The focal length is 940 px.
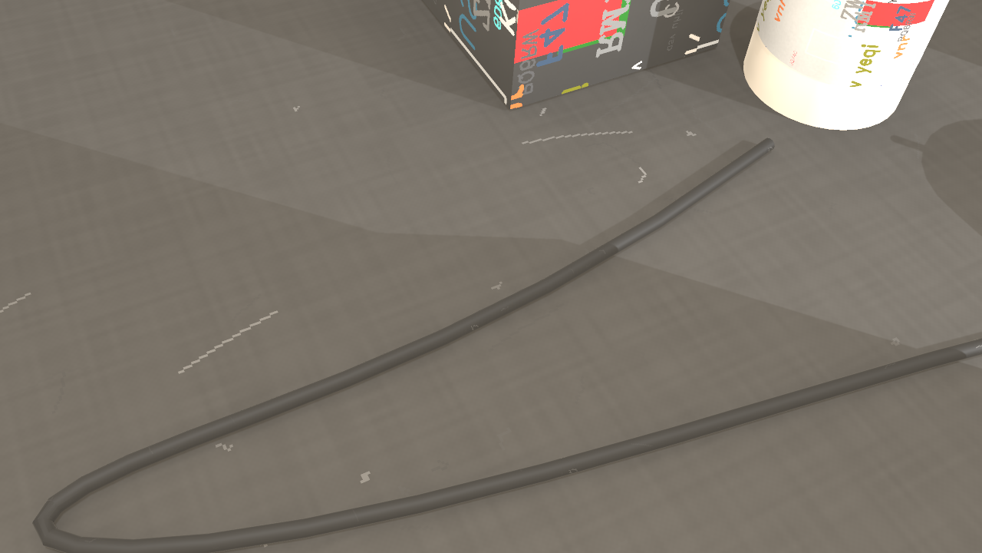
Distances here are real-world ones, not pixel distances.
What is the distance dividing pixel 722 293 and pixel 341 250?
9.1 centimetres

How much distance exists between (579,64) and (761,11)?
0.053 metres

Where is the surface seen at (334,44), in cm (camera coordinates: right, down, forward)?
(-4.6, -6.8, 27.6)

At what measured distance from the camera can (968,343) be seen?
212mm

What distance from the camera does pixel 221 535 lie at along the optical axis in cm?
17.4

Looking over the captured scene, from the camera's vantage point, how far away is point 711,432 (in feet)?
0.642

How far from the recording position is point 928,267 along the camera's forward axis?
0.231 m

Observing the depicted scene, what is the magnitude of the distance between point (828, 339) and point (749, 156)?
0.188 ft

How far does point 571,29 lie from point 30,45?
154 mm

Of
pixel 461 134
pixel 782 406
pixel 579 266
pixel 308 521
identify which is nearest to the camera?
pixel 308 521

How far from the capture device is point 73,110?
0.252 m

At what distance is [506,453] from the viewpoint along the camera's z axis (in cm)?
19.2

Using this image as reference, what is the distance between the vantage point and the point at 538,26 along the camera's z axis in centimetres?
24.3

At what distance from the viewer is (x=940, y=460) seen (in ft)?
0.644

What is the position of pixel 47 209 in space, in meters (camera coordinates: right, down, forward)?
(-0.107, -0.016, 0.229)

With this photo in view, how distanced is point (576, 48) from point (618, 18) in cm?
1.4

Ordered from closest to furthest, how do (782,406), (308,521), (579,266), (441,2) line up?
(308,521) → (782,406) → (579,266) → (441,2)

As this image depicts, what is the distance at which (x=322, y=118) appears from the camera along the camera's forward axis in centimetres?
25.5

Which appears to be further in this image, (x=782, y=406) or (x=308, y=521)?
(x=782, y=406)

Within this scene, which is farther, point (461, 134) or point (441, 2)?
point (441, 2)

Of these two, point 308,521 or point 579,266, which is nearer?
point 308,521

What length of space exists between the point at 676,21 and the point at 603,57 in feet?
0.079

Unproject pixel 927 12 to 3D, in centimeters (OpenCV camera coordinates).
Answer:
(11.0, -6.6, 23.7)
